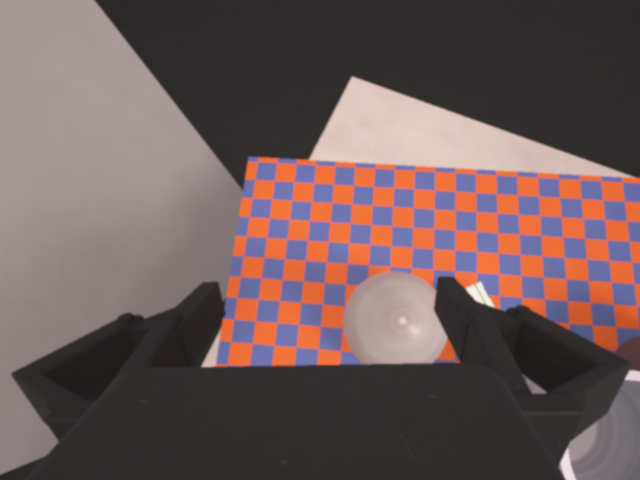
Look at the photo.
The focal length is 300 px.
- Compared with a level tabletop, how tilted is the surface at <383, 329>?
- approximately 21 deg
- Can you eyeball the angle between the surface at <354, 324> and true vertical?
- approximately 35 deg
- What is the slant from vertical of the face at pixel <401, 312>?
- approximately 82 deg
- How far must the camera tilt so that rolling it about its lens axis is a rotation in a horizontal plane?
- approximately 19 deg
